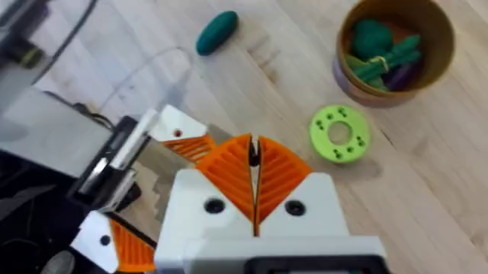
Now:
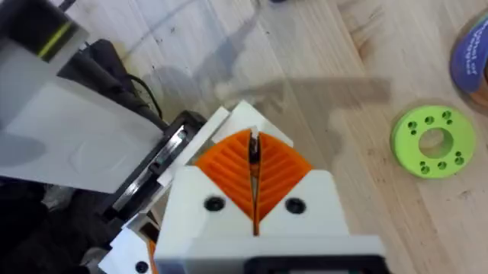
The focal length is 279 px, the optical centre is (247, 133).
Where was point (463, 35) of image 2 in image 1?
[338, 53]
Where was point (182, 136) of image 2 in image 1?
[124, 132]
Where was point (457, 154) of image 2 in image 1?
[358, 138]
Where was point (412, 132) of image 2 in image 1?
[321, 128]
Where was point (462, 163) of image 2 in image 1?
[364, 144]
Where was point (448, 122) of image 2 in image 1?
[344, 115]
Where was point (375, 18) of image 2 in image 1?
[275, 54]
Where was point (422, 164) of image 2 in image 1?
[335, 151]
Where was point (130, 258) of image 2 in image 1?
[92, 235]
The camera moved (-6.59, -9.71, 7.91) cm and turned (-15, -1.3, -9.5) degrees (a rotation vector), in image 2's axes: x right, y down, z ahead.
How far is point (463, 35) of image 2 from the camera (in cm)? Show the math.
In image 1: (338, 53)
Lens distortion: small
Corrected for the turn = (338, 53) rotated by (15, 1.3, 9.5) degrees = (376, -16)
Disparity in x = 376 - 463 = -87 px
Pixels from centre = 376 - 247 = 129 px
Depth = (focal length × move right - pixels from centre × move ahead) / disparity = (279 × (-6.59) - 129 × 7.91) / (-87) = (-1838.61 - 1020.39) / (-87) = -2859 / (-87) = 32.9 cm
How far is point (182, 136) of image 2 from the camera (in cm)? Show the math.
In image 1: (124, 132)
Lens distortion: small
Corrected for the turn = (124, 132) rotated by (15, 1.3, 9.5) degrees = (134, 37)
Disparity in y = 37 - 136 = -99 px
Pixels from centre = 37 - 133 = -96 px
Depth = (focal length × move down - pixels from centre × move ahead) / disparity = (279 × (-9.71) - (-96) × 7.91) / (-99) = (-2709.09 - (-759.36)) / (-99) = -1949.73 / (-99) = 19.7 cm
